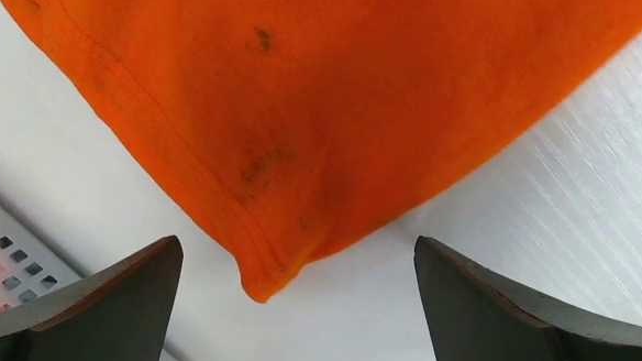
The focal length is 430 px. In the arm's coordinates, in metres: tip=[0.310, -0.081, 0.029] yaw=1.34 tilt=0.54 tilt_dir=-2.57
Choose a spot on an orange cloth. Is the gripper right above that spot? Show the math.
Orange cloth: pixel (303, 79)
Where the gripper would land: (311, 224)
Offset right in the picture ≈ -0.003 m
Offset up in the picture ≈ 0.055 m
Picture right, in the arm's axes = (cos(yaw), sin(yaw)) = (cos(1.34), sin(1.34)) = (0.229, 0.973)
Picture up, in the arm's axes = (-sin(yaw), cos(yaw)) = (-0.973, 0.229)
Move = offset right · picture right + offset up · picture up = -0.003 · (0.229, 0.973) + 0.055 · (-0.973, 0.229) = (-0.054, 0.010) m
Goal = tip + move = (0.310, -0.081) + (-0.054, 0.010) = (0.256, -0.071) m
Distance to move = √((-0.054)² + 0.010²) = 0.055 m
Lined up (within 0.02 m)? 0.055 ≥ 0.02, so no
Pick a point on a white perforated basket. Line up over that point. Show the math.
White perforated basket: pixel (1, 267)
Where the gripper would land: (311, 224)
Offset right in the picture ≈ -0.157 m
Offset up in the picture ≈ -0.048 m
Picture right, in the arm's axes = (cos(yaw), sin(yaw)) = (cos(1.34), sin(1.34)) = (0.229, 0.973)
Picture up, in the arm's axes = (-sin(yaw), cos(yaw)) = (-0.973, 0.229)
Move = offset right · picture right + offset up · picture up = -0.157 · (0.229, 0.973) + (-0.048) · (-0.973, 0.229) = (0.011, -0.164) m
Goal = tip + move = (0.310, -0.081) + (0.011, -0.164) = (0.321, -0.245) m
Distance to move = √(0.011² + (-0.164)²) = 0.164 m
Lined up before the move (within 0.02 m)? 0.164 ≥ 0.02, so no
